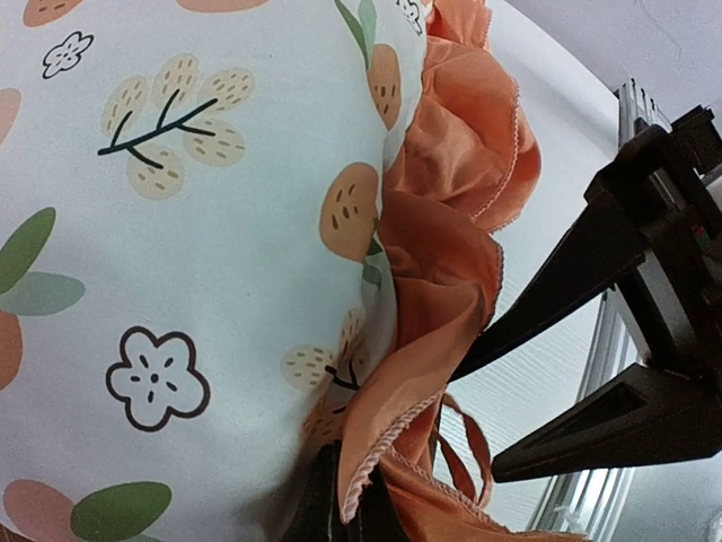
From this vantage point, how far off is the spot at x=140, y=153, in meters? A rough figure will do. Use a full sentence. The camera is separated from the spot at x=140, y=153 by 0.08m.
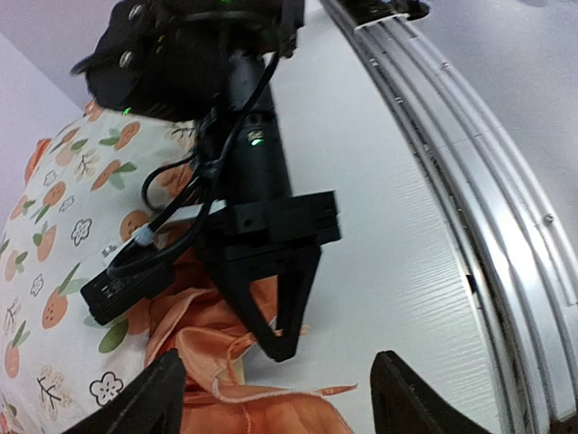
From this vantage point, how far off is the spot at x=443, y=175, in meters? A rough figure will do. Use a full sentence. The camera is separated from the spot at x=443, y=175 by 0.30m.
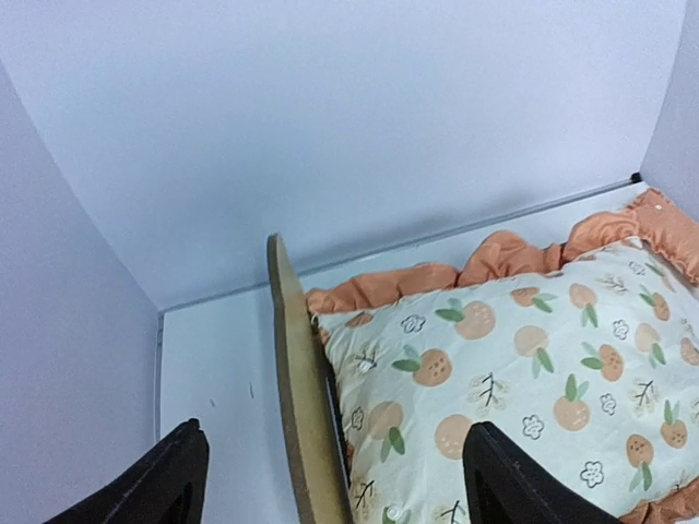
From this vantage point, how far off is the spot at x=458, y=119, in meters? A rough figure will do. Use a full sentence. The camera is separated from the spot at x=458, y=119 by 0.51m.
